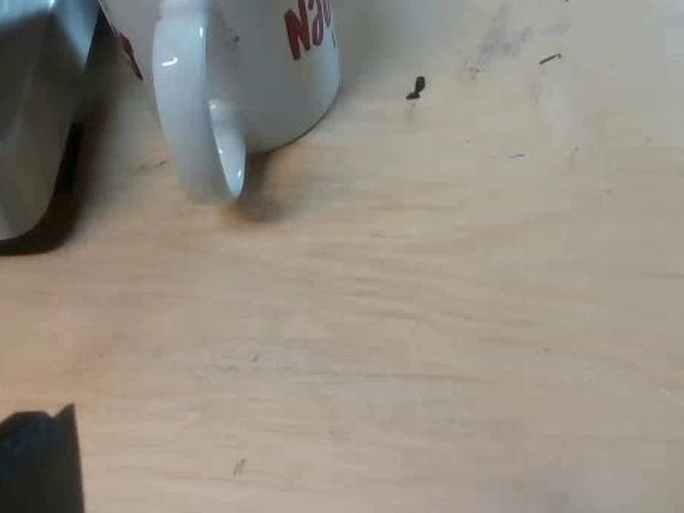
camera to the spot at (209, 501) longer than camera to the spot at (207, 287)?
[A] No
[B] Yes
[A] No
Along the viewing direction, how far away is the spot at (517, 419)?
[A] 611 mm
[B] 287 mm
[B] 287 mm
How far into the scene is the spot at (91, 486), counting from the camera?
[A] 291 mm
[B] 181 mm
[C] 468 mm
[A] 291 mm
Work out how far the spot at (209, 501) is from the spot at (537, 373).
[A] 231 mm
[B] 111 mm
[B] 111 mm
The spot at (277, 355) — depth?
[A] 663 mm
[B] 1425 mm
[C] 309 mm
[C] 309 mm
